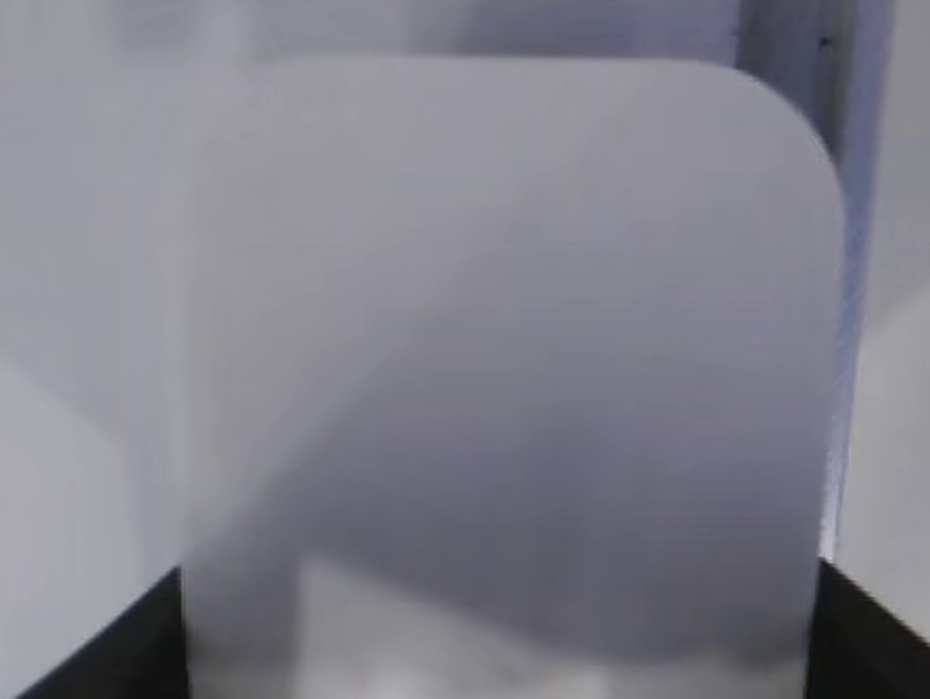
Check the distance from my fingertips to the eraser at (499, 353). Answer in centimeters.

3.9 centimeters

